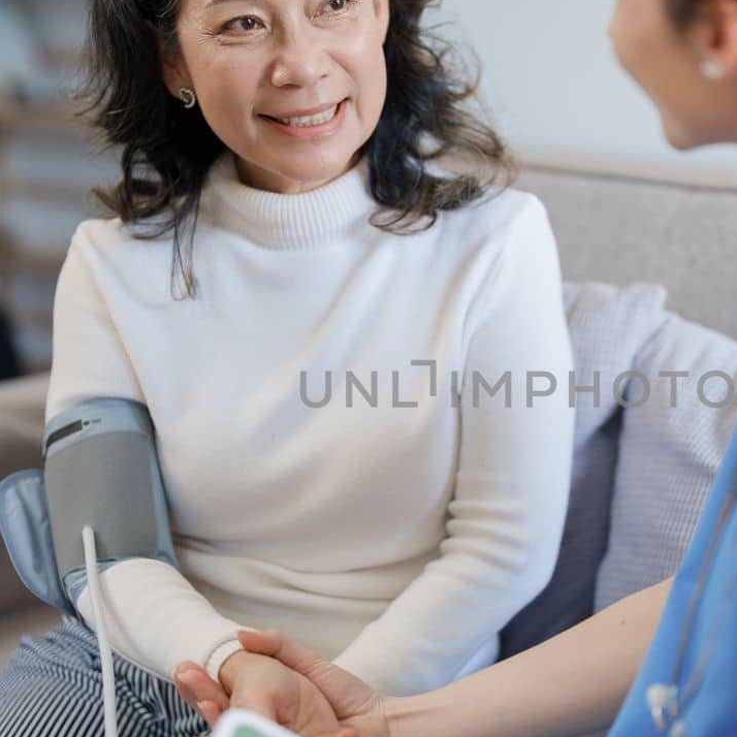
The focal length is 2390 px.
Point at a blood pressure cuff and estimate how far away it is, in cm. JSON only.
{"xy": [84, 495], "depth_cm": 164.4}
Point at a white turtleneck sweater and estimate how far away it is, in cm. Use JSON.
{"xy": [320, 466], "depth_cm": 164.6}
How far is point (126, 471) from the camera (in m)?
1.652
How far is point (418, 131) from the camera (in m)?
1.729
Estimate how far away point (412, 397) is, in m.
1.639
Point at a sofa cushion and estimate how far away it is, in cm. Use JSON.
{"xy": [662, 477], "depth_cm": 174.9}
